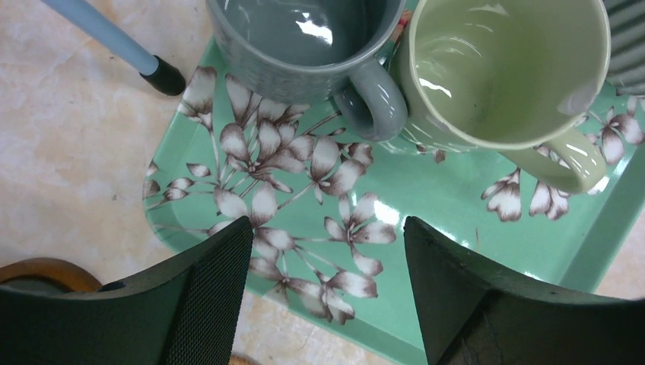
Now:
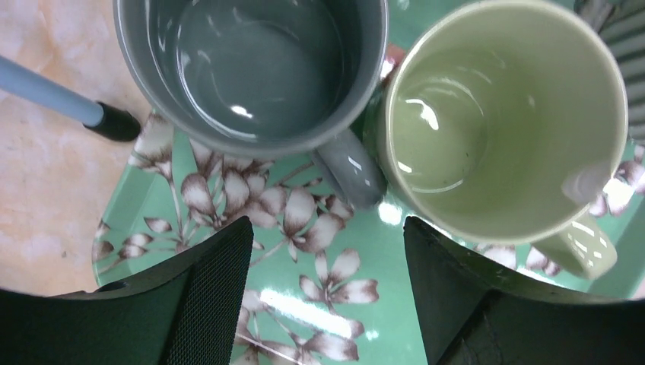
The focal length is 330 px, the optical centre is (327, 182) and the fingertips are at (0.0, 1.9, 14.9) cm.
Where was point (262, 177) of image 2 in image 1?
[292, 127]
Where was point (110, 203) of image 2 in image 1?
[159, 147]
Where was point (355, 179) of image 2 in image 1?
[382, 101]
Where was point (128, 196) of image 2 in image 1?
[175, 141]
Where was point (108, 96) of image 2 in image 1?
[158, 55]
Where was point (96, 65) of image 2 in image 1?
[149, 29]
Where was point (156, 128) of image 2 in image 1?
[201, 80]
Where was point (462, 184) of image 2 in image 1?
[471, 132]
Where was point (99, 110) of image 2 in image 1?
[154, 61]
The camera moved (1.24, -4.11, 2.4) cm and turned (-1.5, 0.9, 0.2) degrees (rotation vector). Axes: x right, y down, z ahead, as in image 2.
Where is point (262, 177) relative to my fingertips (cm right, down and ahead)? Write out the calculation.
Same point in image 1: (292, 127)
Lens distortion: small
With the camera's turn undone = (292, 127) rotated by (1.5, -0.9, -0.2) degrees = (286, 118)
Disparity in y = 118 - 177 = -59 px
Pixels from centre = 118 - 182 = -64 px
Depth = (focal length * move down - pixels from centre * move ahead) / disparity = (330 * (-4.11) - (-64) * 2.4) / (-59) = (-1356.3 - (-153.6)) / (-59) = -1202.7 / (-59) = 20.4 cm
Right of the camera = (x - centre x) * depth / focal length = (262 - 327) * 20.4 / 330 = -4.0 cm
Down from the camera = (y - centre y) * depth / focal length = (177 - 182) * 20.4 / 330 = -0.3 cm
From the fingertips = (right, down, depth) - fingertips = (-4.0, -0.3, 20.4) - (0.0, 1.9, 14.9) = (-4.0, -2.2, 5.5) cm
Would the fingertips close on that exact spot? no
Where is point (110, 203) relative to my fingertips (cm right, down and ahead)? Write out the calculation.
Same point in image 1: (159, 147)
Lens distortion: small
With the camera's turn undone = (159, 147) rotated by (1.5, -0.9, -0.2) degrees = (152, 139)
Disparity in y = 139 - 203 = -64 px
Pixels from centre = 139 - 182 = -43 px
Depth = (focal length * move down - pixels from centre * move ahead) / disparity = (330 * (-4.11) - (-43) * 2.4) / (-64) = (-1356.3 - (-103.2)) / (-64) = -1253.1 / (-64) = 19.6 cm
Right of the camera ~ -13.0 cm
Down from the camera ~ 1.3 cm
From the fingertips = (right, down, depth) - fingertips = (-13.0, 1.3, 19.6) - (0.0, 1.9, 14.9) = (-13.0, -0.6, 4.7) cm
Would the fingertips close on that exact spot? no
